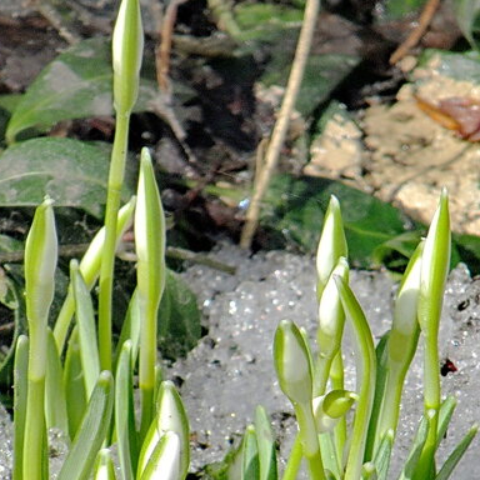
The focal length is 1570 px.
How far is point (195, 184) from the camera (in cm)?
46.6
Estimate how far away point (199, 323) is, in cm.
41.0
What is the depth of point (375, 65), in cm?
53.1
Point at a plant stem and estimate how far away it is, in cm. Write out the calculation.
Position in the image: (111, 238)
Opposite edges: (101, 368), (121, 113)
Span in the image = sqrt((121 - 101)^2 + (368 - 113)^2) = 256 px
True span: about 5.2 cm
Depth = focal length * true span / span in the image = 1570 * 5.2 / 256 = 31.9 cm
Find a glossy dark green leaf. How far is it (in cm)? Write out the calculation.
Position in the image: (74, 90)
Opposite edges: (10, 118), (145, 64)
Span in the image = sqrt((145 - 10)^2 + (118 - 64)^2) = 145 px
True span: about 4.1 cm
Depth = focal length * true span / span in the image = 1570 * 4.1 / 145 = 44.4 cm
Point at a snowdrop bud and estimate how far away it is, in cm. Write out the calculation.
Position in the image: (149, 231)
Opposite edges: (146, 148), (154, 303)
Span in the image = sqrt((154 - 146)^2 + (303 - 148)^2) = 155 px
True span: about 3.0 cm
Depth = focal length * true span / span in the image = 1570 * 3.0 / 155 = 30.4 cm
